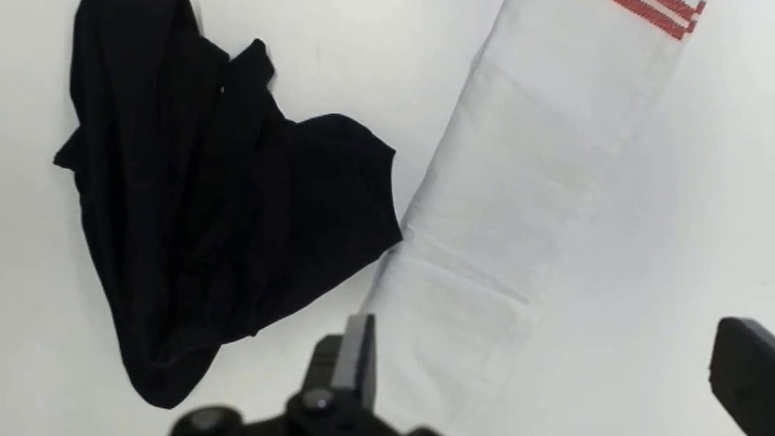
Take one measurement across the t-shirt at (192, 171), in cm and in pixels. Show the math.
Real size ~ 25.8 cm
Opposite edges: (76, 12), (295, 311)
Size in the image = sqrt((295 - 76)**2 + (311 - 12)**2) = 371 px
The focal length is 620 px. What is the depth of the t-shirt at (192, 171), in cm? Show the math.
Depth = focal length * real size / size in the image = 620 * 25.8 / 371 = 43.1 cm
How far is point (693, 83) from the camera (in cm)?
48.3
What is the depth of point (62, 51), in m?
0.479
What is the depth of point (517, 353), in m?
0.553
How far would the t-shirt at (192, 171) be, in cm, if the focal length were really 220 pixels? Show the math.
Depth = focal length * real size / size in the image = 220 * 25.8 / 371 = 15.3 cm
